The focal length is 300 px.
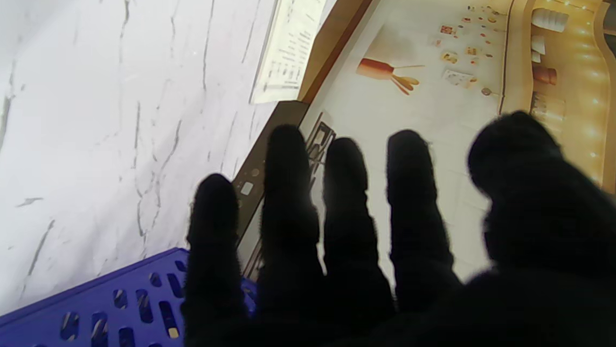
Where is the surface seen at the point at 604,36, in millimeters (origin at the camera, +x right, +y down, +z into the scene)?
(656, -302, 626)

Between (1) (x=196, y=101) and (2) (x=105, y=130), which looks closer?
(2) (x=105, y=130)

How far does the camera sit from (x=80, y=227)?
213 millimetres

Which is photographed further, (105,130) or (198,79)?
(198,79)

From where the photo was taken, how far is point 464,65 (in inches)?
25.45

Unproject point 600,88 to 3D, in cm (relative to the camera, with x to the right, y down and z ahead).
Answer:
(59.2, -17.3, 57.6)

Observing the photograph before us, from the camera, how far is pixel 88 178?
20.2 cm

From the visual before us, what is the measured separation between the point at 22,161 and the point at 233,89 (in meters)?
0.218

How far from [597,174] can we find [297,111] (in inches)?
22.65

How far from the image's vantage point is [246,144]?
1.506ft

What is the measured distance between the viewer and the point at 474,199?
53.7 centimetres

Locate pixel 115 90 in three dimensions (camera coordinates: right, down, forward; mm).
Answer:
(-126, -54, 192)

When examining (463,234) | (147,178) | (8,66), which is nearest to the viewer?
(8,66)

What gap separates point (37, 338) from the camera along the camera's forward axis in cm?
17.4

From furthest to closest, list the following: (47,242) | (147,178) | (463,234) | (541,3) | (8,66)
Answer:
(541,3) > (463,234) > (147,178) > (47,242) > (8,66)

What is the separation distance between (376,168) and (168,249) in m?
0.395

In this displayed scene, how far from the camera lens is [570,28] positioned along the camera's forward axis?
2.134ft

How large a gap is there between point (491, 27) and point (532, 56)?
0.384 ft

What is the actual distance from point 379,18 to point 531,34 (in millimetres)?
348

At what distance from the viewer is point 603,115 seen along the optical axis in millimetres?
551

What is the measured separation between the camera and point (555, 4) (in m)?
0.687

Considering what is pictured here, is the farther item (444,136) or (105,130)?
(444,136)

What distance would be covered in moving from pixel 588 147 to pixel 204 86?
675 mm
